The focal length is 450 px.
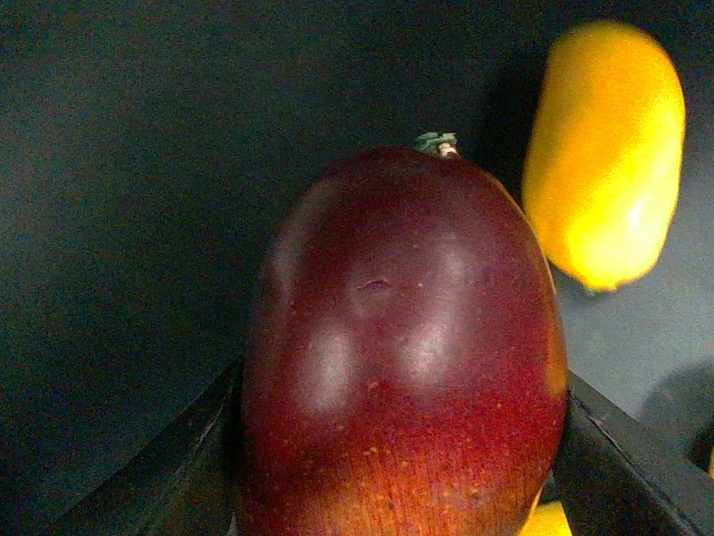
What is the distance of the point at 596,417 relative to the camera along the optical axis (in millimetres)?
77

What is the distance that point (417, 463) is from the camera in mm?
68

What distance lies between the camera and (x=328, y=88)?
23.3cm

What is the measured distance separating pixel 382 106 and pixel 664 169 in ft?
0.427

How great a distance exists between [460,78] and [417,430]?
0.208 meters

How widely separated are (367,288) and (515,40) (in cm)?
21.7

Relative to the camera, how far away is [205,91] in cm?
23.4

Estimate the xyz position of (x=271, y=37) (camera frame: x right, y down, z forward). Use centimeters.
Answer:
(-4.5, -12.5, 23.3)

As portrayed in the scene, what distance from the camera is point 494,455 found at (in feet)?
0.232

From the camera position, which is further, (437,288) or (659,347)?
(659,347)

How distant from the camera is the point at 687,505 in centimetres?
6.1

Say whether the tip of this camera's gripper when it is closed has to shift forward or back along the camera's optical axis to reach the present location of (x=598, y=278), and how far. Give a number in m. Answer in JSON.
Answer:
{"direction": "forward", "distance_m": 0.075}

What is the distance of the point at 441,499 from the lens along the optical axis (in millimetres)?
69

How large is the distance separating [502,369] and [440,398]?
0.012 meters

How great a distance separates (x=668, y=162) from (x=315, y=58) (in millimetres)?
171

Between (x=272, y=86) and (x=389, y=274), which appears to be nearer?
(x=389, y=274)

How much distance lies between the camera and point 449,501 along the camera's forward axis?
0.227 feet

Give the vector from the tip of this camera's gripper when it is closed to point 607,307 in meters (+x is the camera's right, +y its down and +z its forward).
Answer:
(0.109, -0.006, 0.107)

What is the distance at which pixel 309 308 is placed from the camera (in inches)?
2.84

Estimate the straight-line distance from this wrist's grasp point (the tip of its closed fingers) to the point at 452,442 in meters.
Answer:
0.033

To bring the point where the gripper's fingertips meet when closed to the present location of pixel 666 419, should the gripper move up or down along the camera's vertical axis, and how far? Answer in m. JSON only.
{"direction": "down", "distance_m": 0.043}

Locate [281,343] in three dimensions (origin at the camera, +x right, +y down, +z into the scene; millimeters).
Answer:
(-13, 12, 74)

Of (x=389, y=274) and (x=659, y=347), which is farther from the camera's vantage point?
(x=659, y=347)

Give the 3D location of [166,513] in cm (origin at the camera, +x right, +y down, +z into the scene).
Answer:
(-2.6, 3.3, 6.1)
